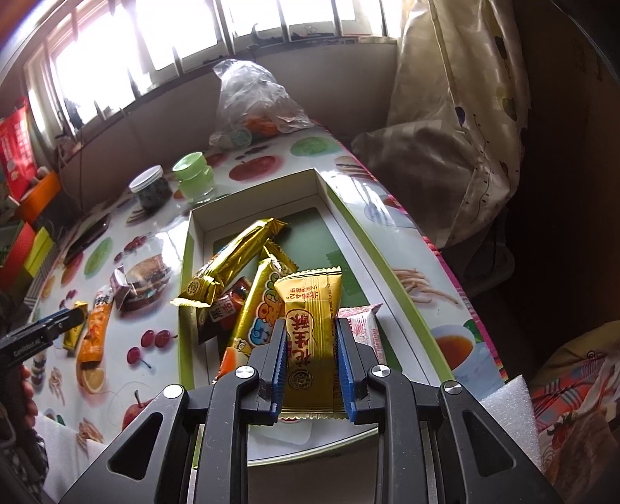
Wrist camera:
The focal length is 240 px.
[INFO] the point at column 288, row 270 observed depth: 19 cm.
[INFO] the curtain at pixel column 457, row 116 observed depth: 35 cm.
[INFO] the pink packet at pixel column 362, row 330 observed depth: 14 cm.
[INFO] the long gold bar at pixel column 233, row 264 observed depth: 17 cm.
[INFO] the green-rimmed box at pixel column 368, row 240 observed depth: 17 cm.
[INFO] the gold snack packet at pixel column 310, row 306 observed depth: 12 cm.
